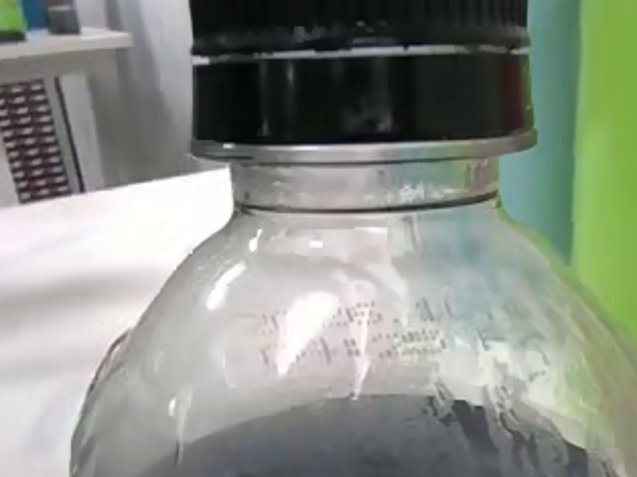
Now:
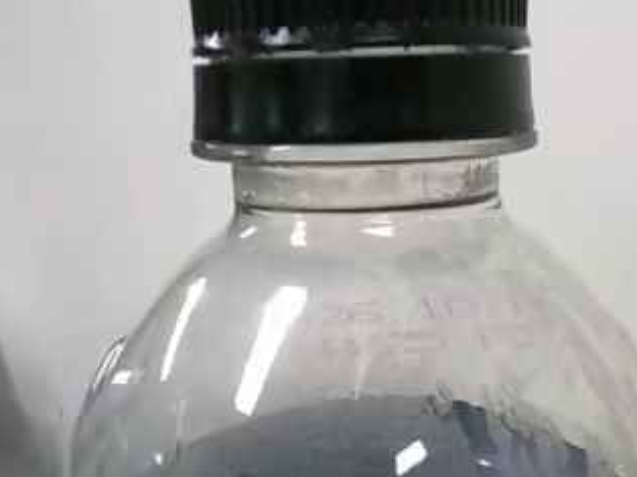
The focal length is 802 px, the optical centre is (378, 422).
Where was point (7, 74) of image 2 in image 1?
out of view
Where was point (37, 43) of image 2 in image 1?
out of view
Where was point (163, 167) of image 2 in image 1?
out of view
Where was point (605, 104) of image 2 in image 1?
out of view
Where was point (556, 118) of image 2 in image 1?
out of view
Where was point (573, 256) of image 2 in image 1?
out of view
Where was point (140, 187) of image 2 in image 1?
out of view
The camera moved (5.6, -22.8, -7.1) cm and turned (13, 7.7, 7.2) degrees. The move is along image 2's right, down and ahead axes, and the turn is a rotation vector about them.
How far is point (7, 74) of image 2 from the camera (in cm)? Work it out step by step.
In image 1: out of view, so can't triangulate
Estimated depth ≈ 135.4 cm
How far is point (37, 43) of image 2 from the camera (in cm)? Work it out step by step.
In image 1: out of view, so can't triangulate
Estimated depth ≈ 120.9 cm
